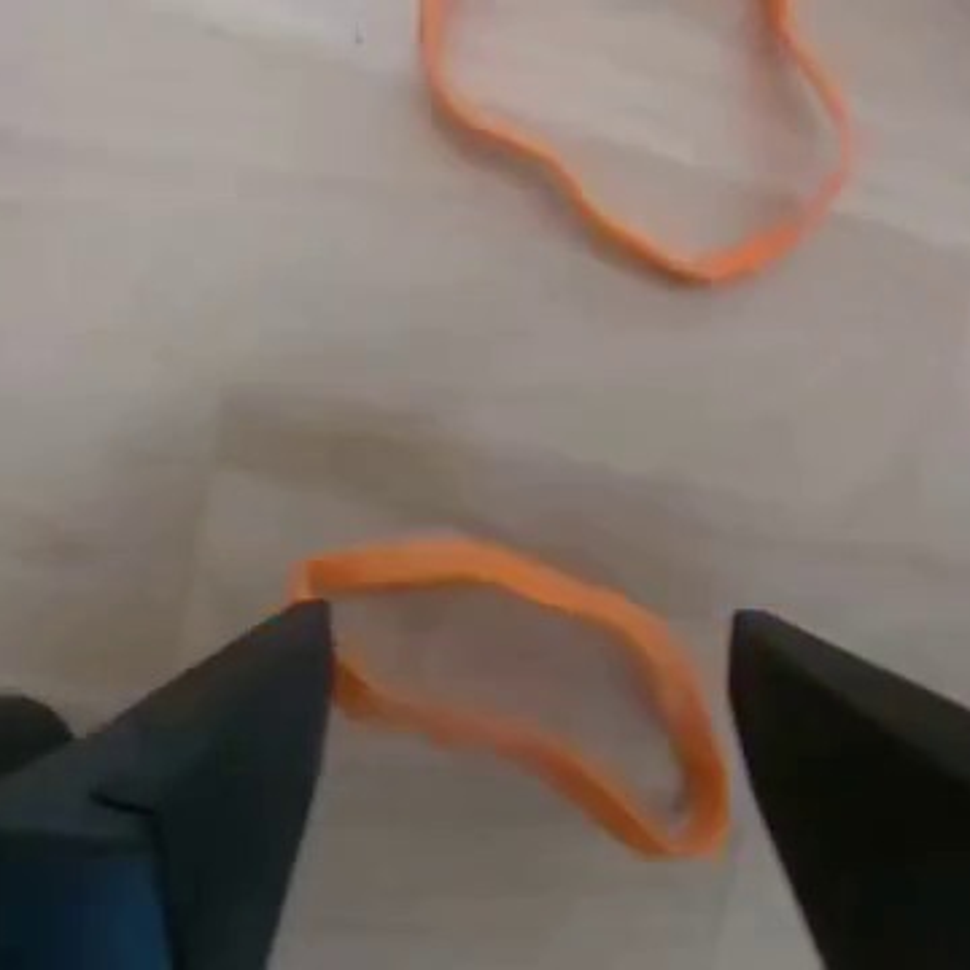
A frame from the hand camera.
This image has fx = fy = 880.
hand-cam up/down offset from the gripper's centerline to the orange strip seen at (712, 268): up 1.6 inches
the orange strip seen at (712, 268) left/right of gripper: right
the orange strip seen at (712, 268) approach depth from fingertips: 1.5 inches
